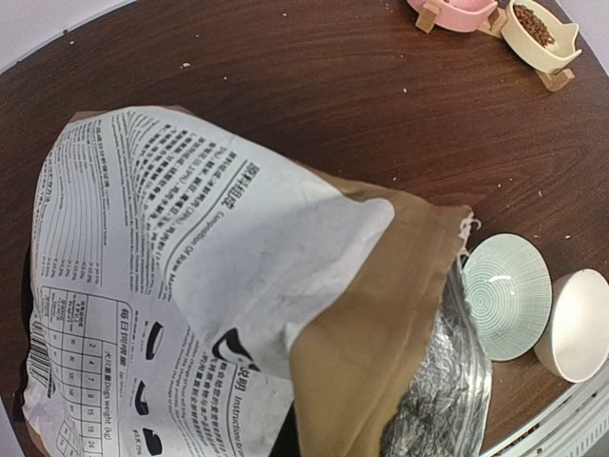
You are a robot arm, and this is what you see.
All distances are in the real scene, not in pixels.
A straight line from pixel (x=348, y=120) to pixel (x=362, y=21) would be 16.0 cm long.
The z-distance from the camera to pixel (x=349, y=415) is 7.1 cm.
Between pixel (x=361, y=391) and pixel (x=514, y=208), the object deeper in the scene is pixel (x=514, y=208).
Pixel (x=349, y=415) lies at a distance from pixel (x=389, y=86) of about 34.1 cm.
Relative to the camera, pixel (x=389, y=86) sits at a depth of 32.5 cm.
